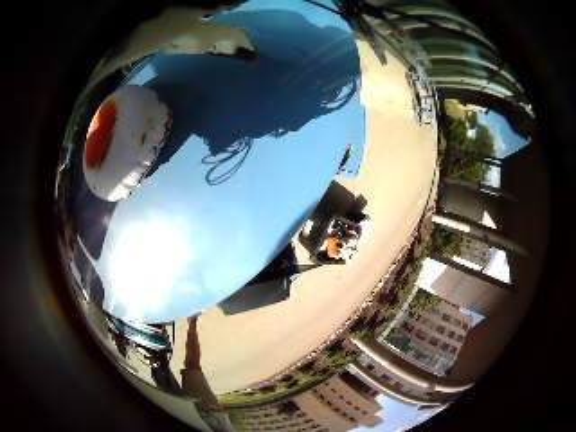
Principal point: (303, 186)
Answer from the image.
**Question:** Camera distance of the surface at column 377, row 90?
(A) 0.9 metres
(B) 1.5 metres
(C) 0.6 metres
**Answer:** B

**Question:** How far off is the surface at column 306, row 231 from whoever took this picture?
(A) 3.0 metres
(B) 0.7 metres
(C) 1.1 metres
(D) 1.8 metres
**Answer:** C

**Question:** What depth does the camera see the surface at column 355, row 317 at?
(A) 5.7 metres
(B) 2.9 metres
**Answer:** B

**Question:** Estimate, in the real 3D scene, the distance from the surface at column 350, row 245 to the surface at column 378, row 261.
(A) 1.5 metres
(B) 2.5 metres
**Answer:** B

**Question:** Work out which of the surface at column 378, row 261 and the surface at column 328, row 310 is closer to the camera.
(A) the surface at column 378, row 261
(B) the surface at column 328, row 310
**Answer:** B

